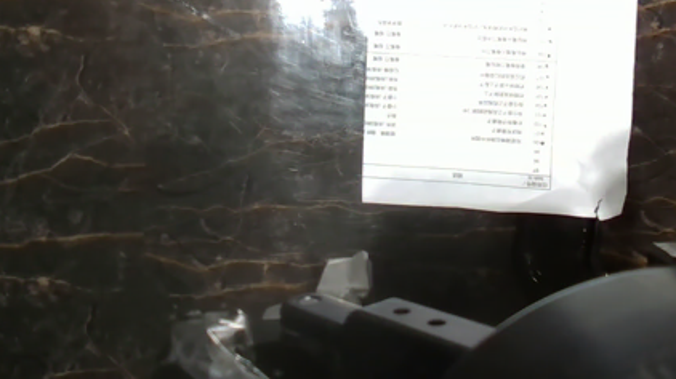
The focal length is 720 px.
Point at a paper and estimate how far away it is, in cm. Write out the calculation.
Location: (498, 18)
Opposite edges: (359, 16), (634, 31)
Apparent span = sqrt((634 - 359)**2 + (31 - 16)**2) = 275 px
Physical span ~ 15.6 cm
Depth = focal length * physical span / apparent span = 720 * 15.6 / 275 = 40.8 cm
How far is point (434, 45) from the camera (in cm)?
41.7
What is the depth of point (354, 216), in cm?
42.5
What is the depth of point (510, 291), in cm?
42.4
